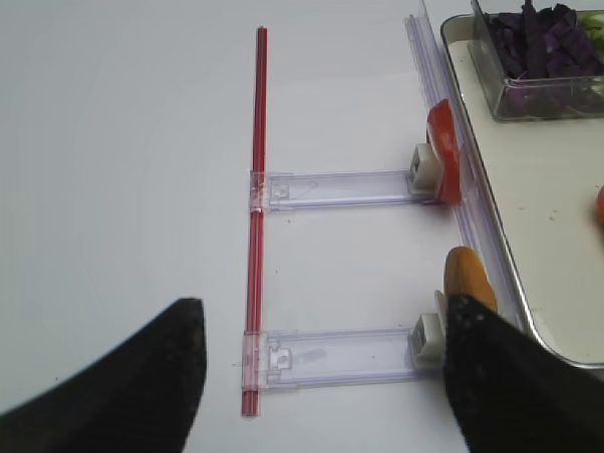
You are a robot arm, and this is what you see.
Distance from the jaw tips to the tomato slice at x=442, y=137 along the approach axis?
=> Approx. 26 cm.
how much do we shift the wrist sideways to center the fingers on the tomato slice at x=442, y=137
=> Estimate: 9 cm to the right.
